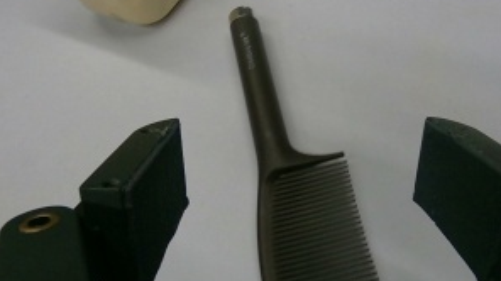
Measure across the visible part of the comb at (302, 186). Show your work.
Real size ≈ 4.8 cm
Edge pixels: (257, 200), (348, 172)
Size in pixels = √((348 − 257)² + (200 − 172)²) = 95 px
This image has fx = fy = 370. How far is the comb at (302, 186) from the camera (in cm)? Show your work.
Depth = focal length × real size / size in pixels = 370 × 4.8 / 95 = 18.7 cm
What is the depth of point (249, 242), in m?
0.184
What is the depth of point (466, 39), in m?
0.215
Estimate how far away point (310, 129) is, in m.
0.208
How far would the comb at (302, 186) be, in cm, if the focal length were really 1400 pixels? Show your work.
Depth = focal length × real size / size in pixels = 1400 × 4.8 / 95 = 70.7 cm
